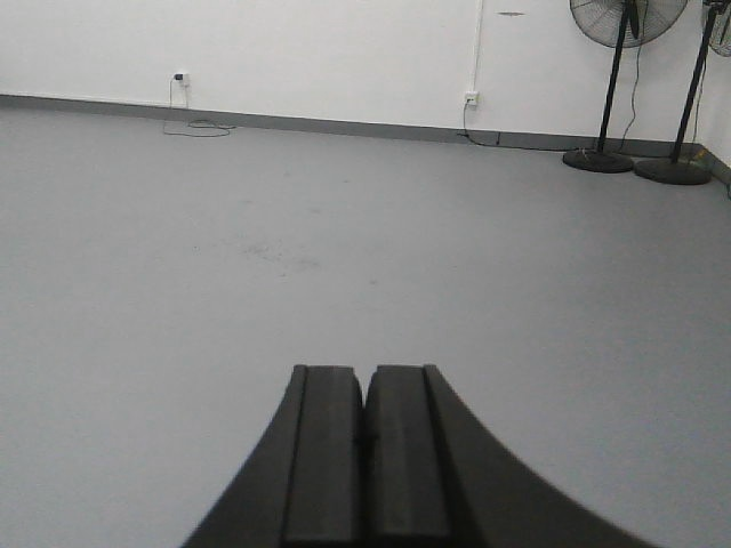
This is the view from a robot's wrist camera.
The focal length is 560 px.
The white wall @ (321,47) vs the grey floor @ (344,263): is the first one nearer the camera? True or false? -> False.
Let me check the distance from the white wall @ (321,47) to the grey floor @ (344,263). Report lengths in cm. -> 210
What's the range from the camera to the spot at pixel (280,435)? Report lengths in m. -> 0.12
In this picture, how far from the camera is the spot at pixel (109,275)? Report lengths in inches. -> 80
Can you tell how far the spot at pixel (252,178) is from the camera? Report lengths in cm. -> 303
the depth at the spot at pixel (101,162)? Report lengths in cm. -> 323
